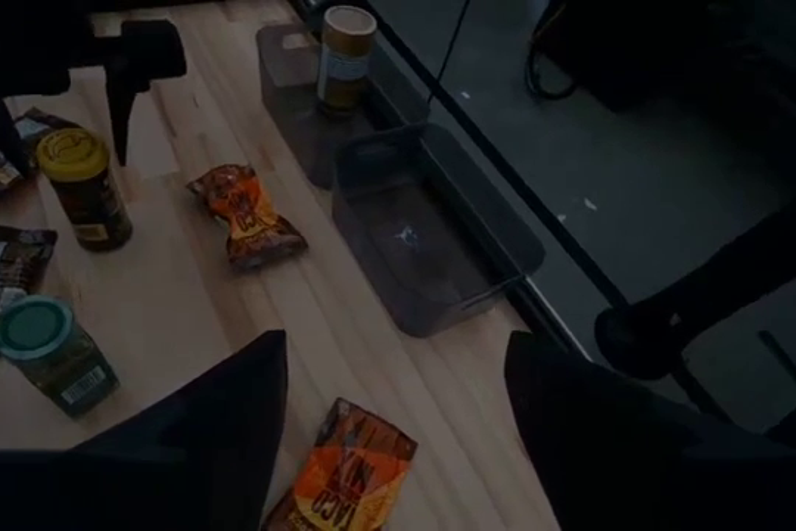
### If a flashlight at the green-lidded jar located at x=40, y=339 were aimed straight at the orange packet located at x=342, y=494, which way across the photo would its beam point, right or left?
right

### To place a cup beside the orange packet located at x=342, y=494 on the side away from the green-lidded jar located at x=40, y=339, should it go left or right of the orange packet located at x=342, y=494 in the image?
right

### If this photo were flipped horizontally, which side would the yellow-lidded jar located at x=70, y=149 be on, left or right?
right

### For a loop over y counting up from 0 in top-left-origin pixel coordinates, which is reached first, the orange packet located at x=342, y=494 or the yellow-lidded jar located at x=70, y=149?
the yellow-lidded jar

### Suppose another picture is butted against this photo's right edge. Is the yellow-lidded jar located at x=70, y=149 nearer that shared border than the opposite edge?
no

